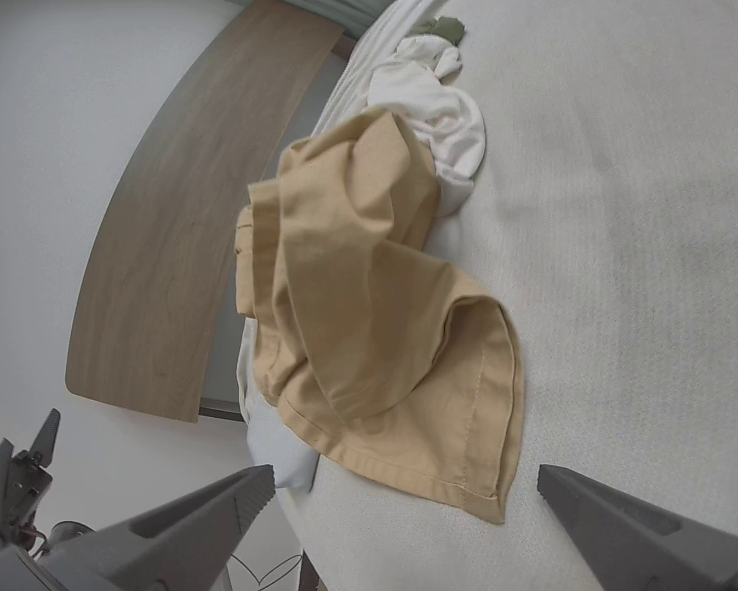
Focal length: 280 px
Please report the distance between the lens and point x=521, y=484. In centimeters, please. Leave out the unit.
8.6

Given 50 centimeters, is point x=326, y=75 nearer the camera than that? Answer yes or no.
No.

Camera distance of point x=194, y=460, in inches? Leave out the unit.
27.6

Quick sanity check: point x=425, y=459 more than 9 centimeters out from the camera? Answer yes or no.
Yes.

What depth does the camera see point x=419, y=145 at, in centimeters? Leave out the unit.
16.6

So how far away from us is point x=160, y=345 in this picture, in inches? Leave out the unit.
25.7

